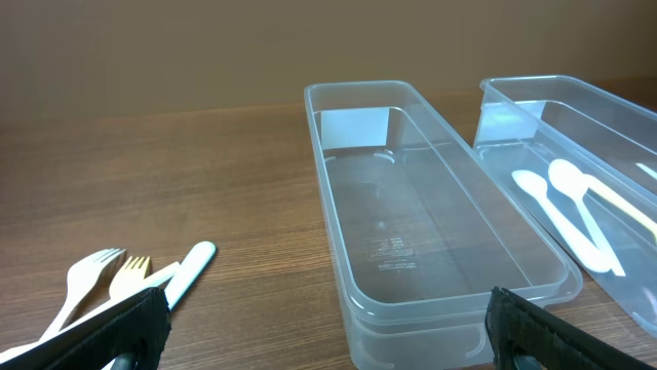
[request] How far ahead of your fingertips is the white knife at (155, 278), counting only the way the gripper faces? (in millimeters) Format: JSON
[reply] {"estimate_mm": 154}
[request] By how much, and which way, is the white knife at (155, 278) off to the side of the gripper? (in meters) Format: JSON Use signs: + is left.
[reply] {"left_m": 0.151}
